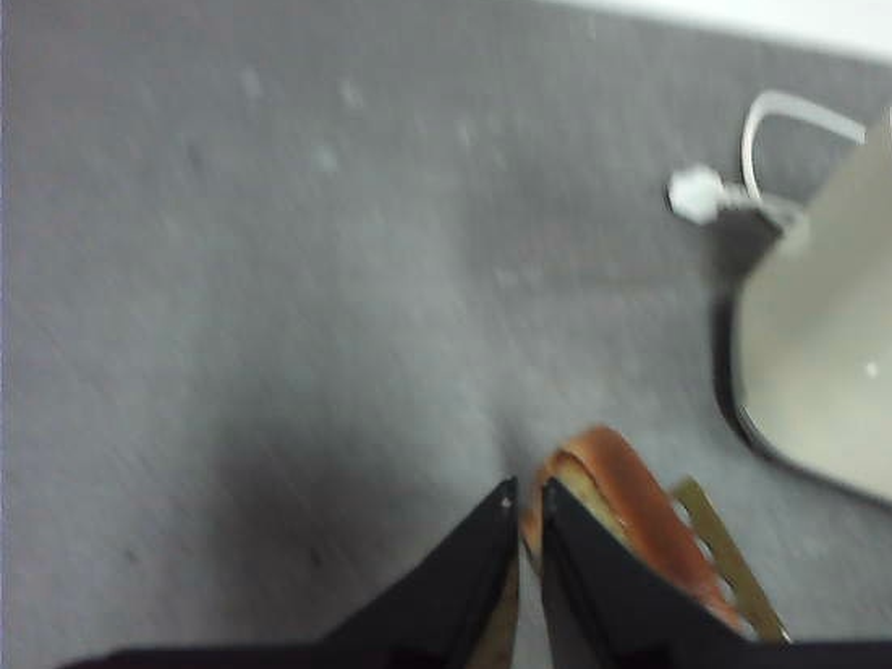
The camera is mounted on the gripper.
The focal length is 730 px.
The approach-axis offset between the TCP and the toaster is 197 millimeters.
The approach-axis offset between the TCP and the bread seen at (594, 465) is 95 millimeters.
The left-right offset of the toaster with respect to the end effector is 157 millimeters to the right.
The left/right displacement of the bread seen at (594, 465) relative to the tool tip is 21 millimeters to the right.
